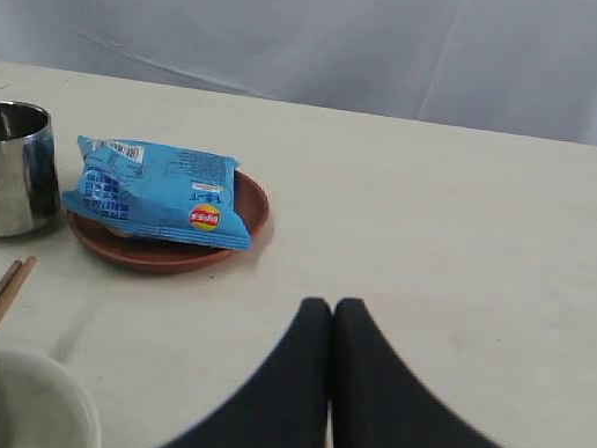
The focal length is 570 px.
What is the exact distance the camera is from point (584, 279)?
18.14 inches

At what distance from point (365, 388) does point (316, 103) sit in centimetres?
99.1

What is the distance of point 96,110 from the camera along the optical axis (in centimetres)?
63.3

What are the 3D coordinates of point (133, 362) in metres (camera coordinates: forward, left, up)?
(0.342, 0.096, -0.081)

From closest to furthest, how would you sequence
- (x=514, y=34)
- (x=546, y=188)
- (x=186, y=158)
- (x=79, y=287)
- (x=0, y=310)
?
1. (x=0, y=310)
2. (x=79, y=287)
3. (x=186, y=158)
4. (x=546, y=188)
5. (x=514, y=34)

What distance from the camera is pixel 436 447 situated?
0.066m

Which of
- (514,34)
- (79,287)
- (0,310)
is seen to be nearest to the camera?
(0,310)

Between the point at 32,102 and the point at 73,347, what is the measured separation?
0.389 metres

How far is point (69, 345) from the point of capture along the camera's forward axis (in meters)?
0.348

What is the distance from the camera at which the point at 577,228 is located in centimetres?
52.5

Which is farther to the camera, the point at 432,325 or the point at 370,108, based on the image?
the point at 370,108

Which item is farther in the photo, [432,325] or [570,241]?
[570,241]

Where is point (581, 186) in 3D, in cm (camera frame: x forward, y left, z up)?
(59.8, -30.0, 3.9)

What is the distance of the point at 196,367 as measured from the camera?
1.128ft

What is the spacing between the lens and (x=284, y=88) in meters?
1.038

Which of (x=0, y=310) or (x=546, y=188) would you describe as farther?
(x=546, y=188)

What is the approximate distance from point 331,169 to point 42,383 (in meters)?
0.364

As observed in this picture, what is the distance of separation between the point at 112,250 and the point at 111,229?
1.5cm

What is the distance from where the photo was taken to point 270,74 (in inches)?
40.47

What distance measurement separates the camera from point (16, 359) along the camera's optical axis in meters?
0.271

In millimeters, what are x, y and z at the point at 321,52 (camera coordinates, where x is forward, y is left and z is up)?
(988, -40, 301)

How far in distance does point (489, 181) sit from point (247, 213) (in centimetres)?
26.9

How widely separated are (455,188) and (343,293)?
0.709 ft
